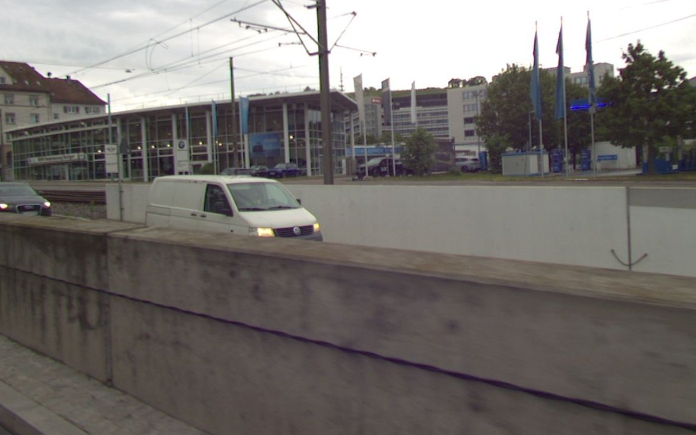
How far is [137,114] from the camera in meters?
76.1

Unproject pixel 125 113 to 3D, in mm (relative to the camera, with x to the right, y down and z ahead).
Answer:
(-27773, -12669, 77432)

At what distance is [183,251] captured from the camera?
1381cm

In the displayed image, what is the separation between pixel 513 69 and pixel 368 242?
54303 millimetres

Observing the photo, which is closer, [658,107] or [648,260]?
[648,260]

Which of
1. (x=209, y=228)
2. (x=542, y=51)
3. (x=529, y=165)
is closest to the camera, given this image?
(x=209, y=228)

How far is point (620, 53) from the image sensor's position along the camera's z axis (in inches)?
1386

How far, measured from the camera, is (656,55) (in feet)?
117

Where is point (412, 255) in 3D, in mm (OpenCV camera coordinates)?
(1495, 834, 14229)

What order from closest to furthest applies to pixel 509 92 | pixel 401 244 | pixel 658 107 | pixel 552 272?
pixel 552 272, pixel 401 244, pixel 658 107, pixel 509 92

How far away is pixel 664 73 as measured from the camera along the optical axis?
110 ft

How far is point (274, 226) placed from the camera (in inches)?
554

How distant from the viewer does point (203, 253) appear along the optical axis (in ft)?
43.2

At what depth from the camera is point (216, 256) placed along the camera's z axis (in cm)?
1304

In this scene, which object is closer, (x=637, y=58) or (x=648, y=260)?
(x=648, y=260)

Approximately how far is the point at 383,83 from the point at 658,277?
137 ft

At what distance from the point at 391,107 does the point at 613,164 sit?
107 ft

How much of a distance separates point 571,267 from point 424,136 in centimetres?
4114

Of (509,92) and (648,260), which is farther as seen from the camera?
(509,92)

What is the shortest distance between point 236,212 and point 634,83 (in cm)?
3076

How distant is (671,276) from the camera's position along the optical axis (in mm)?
10328

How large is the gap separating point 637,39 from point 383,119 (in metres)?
21.9

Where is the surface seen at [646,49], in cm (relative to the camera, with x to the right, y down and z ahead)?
(1742, -949, 3437)
